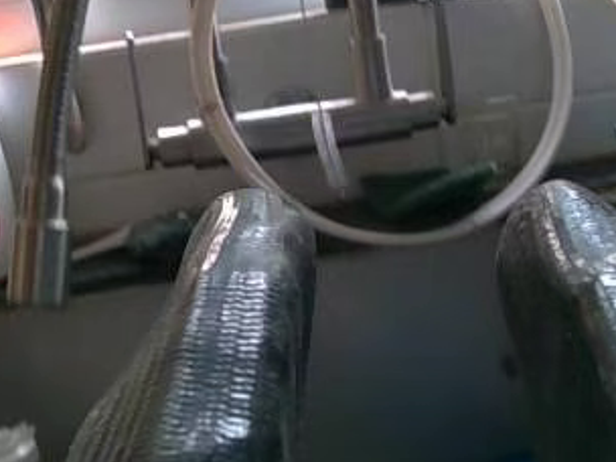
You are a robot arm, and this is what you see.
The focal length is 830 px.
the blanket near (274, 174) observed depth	not visible
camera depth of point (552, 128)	0.500 m
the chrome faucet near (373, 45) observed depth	0.477 m
